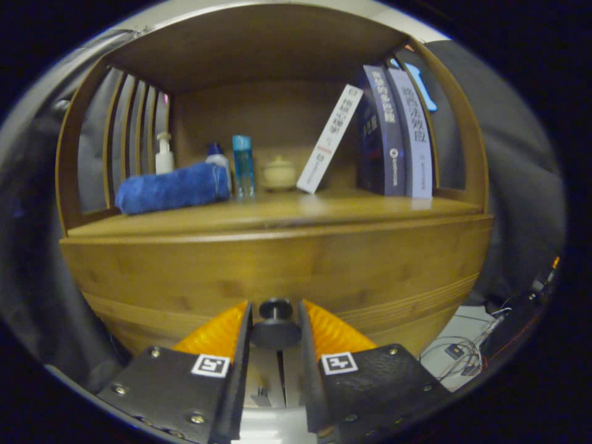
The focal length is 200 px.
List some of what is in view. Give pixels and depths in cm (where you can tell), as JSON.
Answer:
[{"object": "desk", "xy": [271, 216]}, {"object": "rolled blue towel", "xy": [172, 188], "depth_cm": 25.2}, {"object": "white book", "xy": [330, 138], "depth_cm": 33.3}, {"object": "white pump bottle", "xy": [164, 154], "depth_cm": 37.8}, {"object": "dark round knob", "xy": [275, 324], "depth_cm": 10.9}, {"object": "tall blue bottle", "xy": [243, 163], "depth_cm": 41.6}]

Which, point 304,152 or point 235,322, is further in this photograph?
point 304,152

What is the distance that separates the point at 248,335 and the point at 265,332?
14mm

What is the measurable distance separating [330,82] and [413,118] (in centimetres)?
39.2

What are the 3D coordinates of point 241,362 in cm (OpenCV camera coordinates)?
(-2.3, 7.2, 6.7)

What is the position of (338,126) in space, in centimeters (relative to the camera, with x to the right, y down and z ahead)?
(8.0, -19.9, 32.3)

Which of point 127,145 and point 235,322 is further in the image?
point 127,145

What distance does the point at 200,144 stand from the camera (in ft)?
1.58

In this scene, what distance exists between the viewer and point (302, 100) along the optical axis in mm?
480

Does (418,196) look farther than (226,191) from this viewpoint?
No

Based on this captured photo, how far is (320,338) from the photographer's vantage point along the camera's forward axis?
91 mm

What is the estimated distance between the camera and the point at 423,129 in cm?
22.8

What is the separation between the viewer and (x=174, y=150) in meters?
0.46

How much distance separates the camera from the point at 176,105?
1.399 feet

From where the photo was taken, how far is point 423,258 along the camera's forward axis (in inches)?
6.20

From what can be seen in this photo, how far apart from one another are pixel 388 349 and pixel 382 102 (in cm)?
34.7

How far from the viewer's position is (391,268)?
15.5 centimetres

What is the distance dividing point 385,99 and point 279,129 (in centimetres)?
32.2
